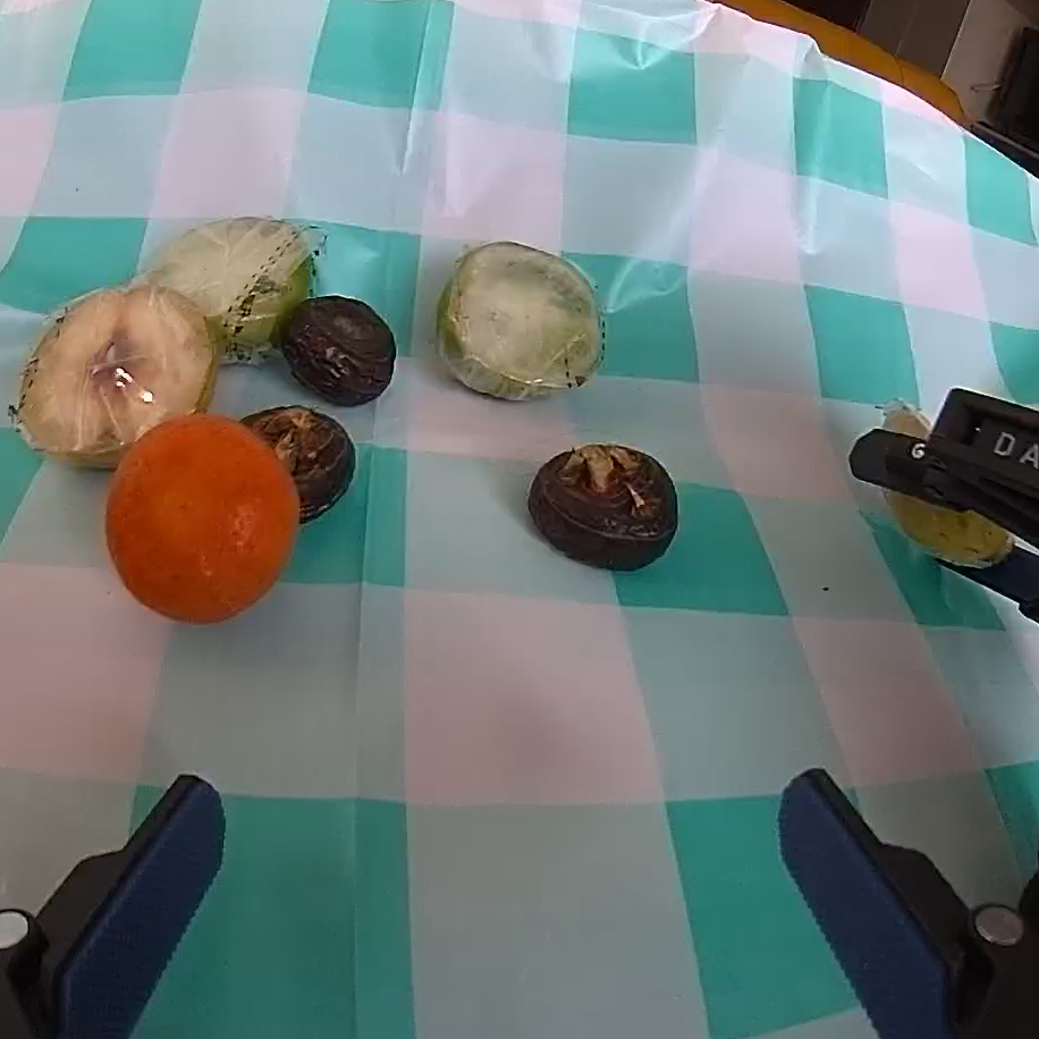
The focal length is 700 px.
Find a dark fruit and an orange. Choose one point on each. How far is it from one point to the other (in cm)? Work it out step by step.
Dark fruit: at (605, 505), depth ≈ 18.5 cm
Orange: at (201, 510), depth ≈ 13.0 cm
Difference across the image ≈ 8.8 cm
Depth difference = 18.5 − 13.0 = 5.5 cm
Straight-line distance = √(difference across the image² + depth difference²) = √(8.8² + 5.5²) = 10.4 cm
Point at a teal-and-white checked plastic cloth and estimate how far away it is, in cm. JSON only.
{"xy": [504, 1022], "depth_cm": 11.1}
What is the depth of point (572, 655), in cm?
17.1
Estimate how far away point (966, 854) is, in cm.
15.2
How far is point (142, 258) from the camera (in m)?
0.225
